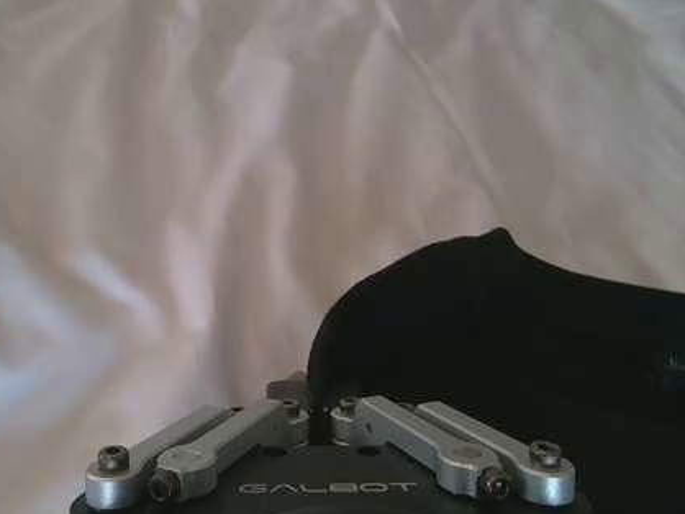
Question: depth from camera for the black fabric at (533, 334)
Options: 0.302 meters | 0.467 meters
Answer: 0.302 meters

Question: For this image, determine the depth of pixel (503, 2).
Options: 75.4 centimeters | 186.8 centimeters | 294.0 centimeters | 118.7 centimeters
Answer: 75.4 centimeters

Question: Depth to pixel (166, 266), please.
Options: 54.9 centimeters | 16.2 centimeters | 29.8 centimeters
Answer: 29.8 centimeters

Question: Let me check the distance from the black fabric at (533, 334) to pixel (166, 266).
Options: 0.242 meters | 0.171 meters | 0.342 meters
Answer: 0.171 meters

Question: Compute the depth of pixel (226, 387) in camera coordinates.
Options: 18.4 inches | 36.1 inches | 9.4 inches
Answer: 9.4 inches

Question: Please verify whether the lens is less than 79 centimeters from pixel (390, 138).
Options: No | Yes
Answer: Yes

